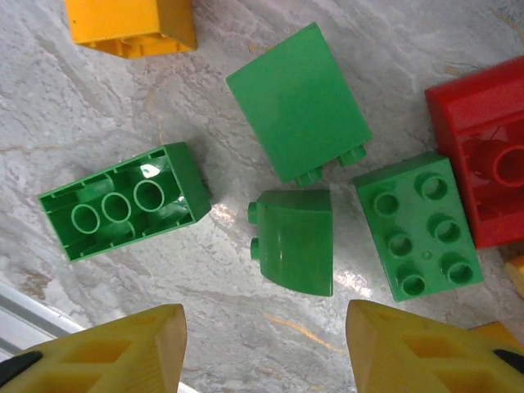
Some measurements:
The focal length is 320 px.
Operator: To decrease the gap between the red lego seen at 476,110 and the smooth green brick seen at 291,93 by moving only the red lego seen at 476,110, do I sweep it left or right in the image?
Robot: Left
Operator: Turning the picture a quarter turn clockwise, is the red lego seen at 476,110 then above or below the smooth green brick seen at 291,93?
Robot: Below
